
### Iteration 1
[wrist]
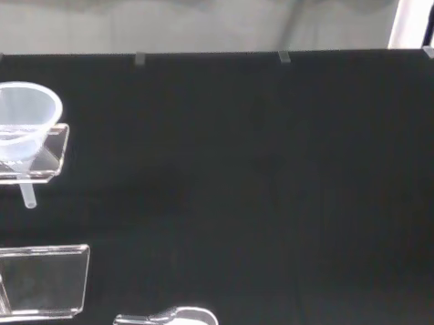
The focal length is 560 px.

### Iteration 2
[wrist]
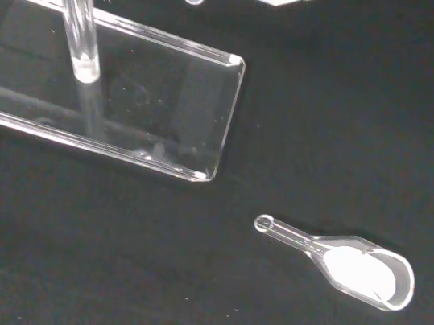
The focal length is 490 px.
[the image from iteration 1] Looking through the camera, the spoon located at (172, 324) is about 56.5 cm away.
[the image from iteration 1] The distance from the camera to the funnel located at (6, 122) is 50.2 cm.
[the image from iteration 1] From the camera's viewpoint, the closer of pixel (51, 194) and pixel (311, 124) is pixel (51, 194).
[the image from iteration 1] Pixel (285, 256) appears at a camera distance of 65.4 cm.
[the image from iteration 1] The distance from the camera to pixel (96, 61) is 101.0 cm.
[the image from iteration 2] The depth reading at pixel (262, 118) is 34.2 cm.
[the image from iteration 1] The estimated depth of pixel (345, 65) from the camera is 103.1 cm.
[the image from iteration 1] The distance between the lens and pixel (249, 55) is 104.9 cm.
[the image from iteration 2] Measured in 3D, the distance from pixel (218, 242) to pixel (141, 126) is 9.0 cm.
